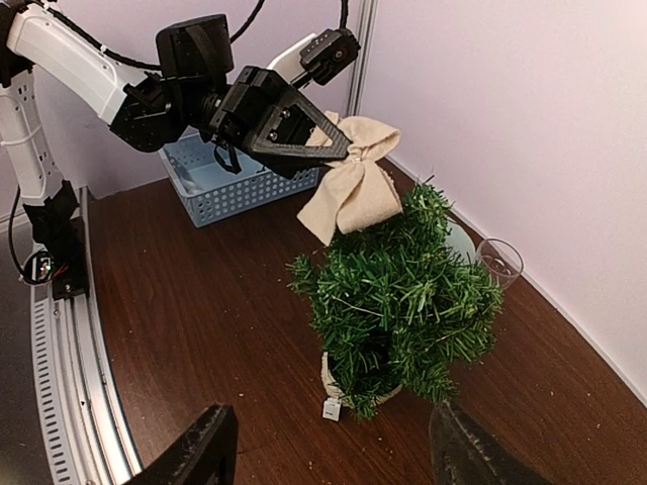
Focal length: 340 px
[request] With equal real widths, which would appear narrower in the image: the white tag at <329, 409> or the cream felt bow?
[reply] The white tag.
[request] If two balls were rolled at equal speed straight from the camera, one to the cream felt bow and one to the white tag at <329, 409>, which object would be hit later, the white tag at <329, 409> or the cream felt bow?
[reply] The white tag.
